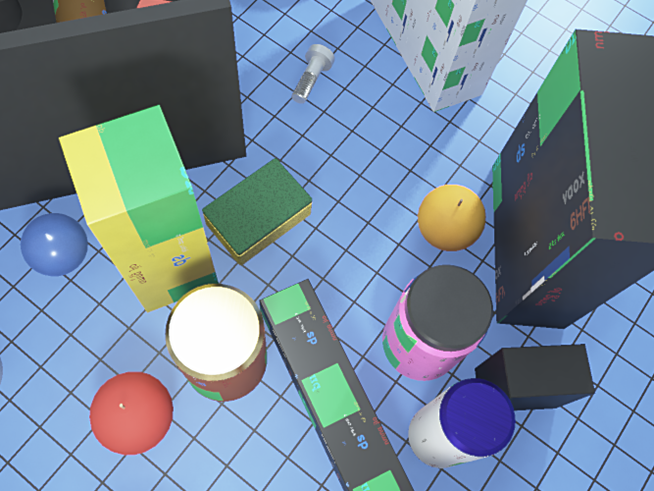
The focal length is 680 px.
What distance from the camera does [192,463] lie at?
22.69 inches

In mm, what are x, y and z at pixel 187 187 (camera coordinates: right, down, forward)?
(-90, -38, 441)

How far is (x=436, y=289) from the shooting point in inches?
20.26

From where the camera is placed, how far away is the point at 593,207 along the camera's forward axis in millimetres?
446

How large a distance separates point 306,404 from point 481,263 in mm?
219

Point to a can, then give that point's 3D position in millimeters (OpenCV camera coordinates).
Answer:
(218, 341), at (-80, 71, 504)

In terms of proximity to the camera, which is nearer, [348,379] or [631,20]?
[348,379]

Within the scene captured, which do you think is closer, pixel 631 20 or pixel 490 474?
pixel 490 474

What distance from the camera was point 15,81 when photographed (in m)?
0.489

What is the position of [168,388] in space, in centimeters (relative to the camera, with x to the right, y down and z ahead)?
(-13.9, 12.5, 59.7)

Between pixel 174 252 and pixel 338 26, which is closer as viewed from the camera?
pixel 174 252

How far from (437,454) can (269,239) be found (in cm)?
24.2

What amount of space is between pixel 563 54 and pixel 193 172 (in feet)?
1.164

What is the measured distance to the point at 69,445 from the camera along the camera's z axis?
575 millimetres

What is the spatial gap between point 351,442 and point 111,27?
36.1 cm

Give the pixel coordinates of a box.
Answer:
(337, 406)

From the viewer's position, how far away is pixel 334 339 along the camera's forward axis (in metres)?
0.583

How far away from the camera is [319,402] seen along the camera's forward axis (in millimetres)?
563

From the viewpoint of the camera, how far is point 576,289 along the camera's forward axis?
532mm
